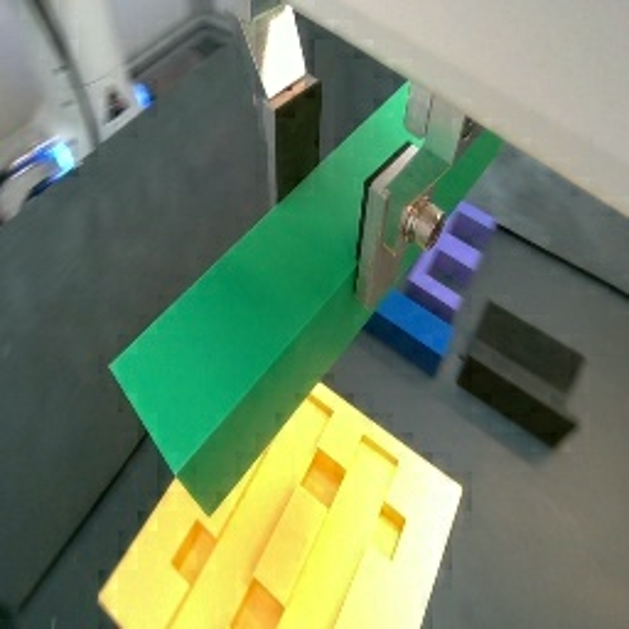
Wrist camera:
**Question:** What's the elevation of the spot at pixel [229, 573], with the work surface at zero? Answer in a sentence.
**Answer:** Its height is 4.4cm.

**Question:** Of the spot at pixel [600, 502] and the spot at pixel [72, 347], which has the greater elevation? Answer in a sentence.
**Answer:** The spot at pixel [72, 347] is higher.

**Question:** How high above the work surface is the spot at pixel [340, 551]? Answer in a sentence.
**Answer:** Its height is 4.3cm.

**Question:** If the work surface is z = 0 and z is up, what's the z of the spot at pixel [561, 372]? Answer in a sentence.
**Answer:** It's 1.9cm up.

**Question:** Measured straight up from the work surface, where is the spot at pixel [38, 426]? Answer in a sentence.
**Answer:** Its height is 7.0cm.

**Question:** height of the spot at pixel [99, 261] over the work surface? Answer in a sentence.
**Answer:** It's 11.4cm up.

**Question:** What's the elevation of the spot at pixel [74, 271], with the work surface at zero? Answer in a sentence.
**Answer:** It's 12.1cm up.

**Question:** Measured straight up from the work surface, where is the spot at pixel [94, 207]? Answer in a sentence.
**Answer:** Its height is 14.1cm.

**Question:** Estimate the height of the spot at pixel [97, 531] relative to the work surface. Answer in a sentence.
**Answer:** It's 0.0cm up.

